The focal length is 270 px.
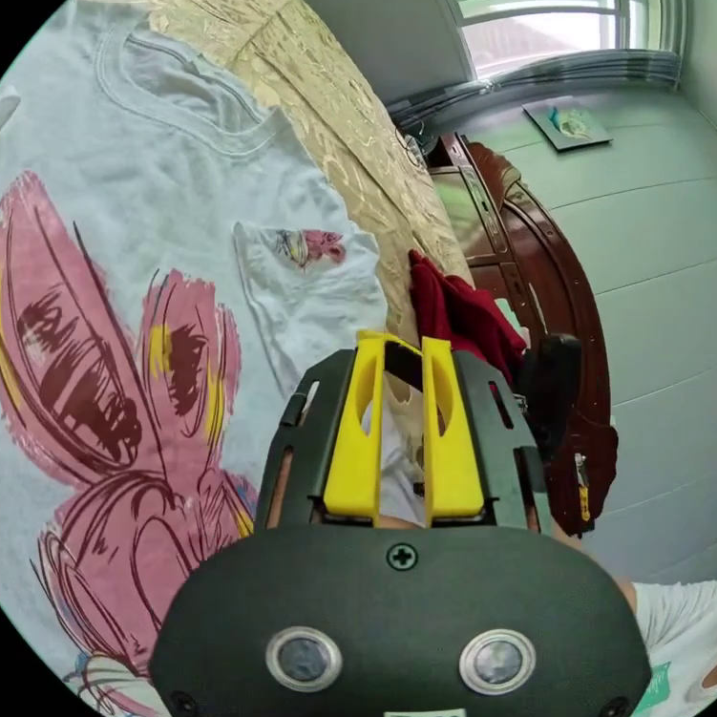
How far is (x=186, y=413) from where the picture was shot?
127mm

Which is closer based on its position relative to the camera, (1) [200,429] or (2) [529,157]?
(1) [200,429]

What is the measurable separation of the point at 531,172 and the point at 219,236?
6.272 feet

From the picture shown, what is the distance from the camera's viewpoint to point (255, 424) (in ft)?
0.531

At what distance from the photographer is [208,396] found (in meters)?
0.142

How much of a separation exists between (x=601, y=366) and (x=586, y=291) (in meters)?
0.389

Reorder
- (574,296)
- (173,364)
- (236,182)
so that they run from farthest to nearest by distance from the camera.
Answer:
1. (574,296)
2. (236,182)
3. (173,364)

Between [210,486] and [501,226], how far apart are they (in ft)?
4.916

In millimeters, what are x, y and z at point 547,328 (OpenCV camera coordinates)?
(914, -140, 1088)

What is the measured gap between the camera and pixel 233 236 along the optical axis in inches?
6.91

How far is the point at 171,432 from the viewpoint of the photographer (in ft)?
0.381

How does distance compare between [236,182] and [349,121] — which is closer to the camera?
[236,182]

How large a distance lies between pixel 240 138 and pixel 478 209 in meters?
1.375

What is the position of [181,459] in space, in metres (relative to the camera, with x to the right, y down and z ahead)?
(-0.091, 0.051, 0.116)

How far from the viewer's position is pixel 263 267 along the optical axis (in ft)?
0.639

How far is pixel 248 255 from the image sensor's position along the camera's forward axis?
18.5 cm

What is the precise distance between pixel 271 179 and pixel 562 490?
136.1 centimetres

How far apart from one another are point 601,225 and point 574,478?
1.374 meters

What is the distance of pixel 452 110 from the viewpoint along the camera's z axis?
1.342 m

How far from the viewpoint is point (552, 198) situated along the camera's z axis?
3.751 ft

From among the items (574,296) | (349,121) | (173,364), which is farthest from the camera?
(574,296)

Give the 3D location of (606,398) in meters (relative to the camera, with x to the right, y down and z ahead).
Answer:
(1.184, 0.213, 0.928)
